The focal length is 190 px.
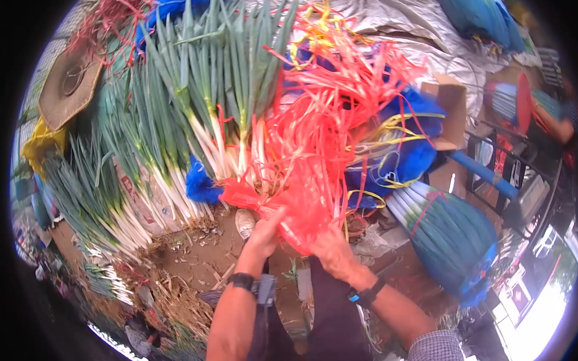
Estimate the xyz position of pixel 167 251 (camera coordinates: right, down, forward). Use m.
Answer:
(-0.821, 0.462, 1.020)

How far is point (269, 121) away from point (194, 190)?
0.42 meters

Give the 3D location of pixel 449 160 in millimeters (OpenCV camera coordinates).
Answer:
(868, -121, 757)

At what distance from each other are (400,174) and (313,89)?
477 millimetres

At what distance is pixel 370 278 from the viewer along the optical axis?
0.36 m

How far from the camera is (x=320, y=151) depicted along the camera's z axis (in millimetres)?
579

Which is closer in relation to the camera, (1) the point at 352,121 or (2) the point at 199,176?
(1) the point at 352,121

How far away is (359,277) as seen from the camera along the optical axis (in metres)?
0.37

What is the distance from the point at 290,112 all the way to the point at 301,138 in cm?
11.6

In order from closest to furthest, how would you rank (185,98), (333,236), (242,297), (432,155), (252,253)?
(242,297) → (252,253) → (333,236) → (185,98) → (432,155)

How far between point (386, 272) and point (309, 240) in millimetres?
1167

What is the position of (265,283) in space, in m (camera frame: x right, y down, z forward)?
(-0.050, 0.211, 0.346)

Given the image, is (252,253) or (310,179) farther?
(310,179)

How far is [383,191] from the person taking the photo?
76.9 centimetres

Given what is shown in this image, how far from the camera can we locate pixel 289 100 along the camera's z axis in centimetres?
68.4

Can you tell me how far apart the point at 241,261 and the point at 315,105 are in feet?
1.58

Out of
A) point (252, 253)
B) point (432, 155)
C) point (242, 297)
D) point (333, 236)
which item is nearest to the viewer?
point (242, 297)

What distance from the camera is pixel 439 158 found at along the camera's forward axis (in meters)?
0.76

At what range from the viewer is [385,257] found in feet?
3.73

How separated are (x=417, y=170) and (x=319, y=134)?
46.9cm

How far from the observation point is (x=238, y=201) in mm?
495

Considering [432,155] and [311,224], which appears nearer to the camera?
[311,224]

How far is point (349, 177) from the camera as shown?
713 millimetres
